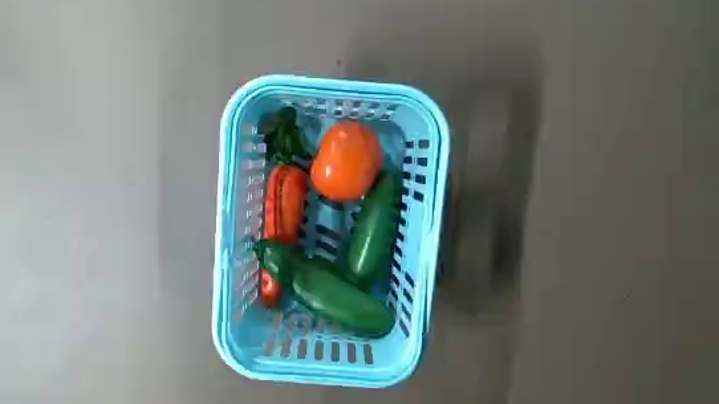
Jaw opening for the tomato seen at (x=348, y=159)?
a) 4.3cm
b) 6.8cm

b)

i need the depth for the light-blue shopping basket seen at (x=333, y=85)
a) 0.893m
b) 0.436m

b)

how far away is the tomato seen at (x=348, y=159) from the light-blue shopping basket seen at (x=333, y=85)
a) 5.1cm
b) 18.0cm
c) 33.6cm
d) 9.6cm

d)

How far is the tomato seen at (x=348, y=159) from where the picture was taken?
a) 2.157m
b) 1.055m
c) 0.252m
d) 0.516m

d)

